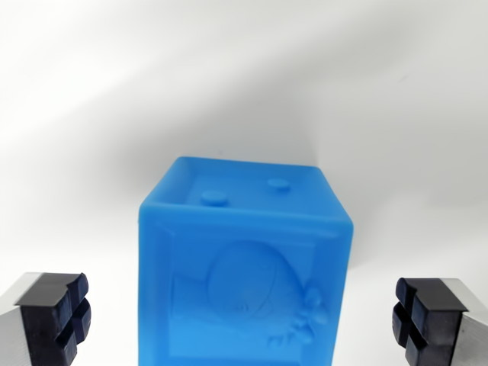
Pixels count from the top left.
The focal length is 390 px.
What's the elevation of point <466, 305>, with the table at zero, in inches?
~2.4 inches
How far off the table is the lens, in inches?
~5.5 inches
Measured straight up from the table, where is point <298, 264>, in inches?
~2.0 inches
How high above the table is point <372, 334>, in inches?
~0.0 inches
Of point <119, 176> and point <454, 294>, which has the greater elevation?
point <454, 294>
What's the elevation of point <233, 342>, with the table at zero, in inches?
~2.0 inches
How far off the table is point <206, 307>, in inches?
~2.0 inches
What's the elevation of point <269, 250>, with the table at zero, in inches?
~2.0 inches
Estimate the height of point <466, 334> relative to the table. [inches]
~2.6 inches
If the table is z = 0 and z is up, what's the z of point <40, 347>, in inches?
~2.6 inches
